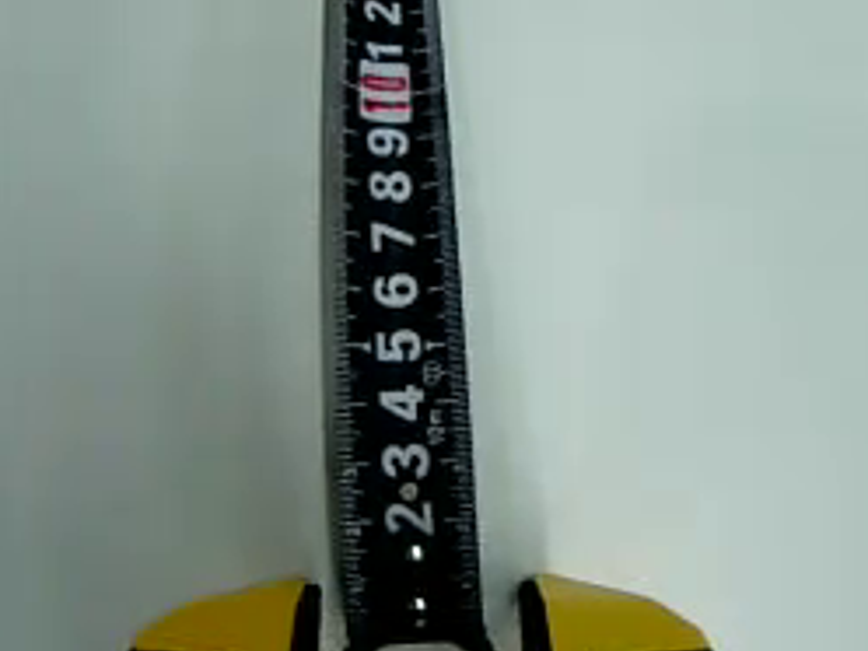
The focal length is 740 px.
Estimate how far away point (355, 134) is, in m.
0.142
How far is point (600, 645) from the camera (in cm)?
8.2
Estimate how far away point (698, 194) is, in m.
0.149
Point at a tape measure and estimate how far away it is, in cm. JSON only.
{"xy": [404, 491], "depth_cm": 11.8}
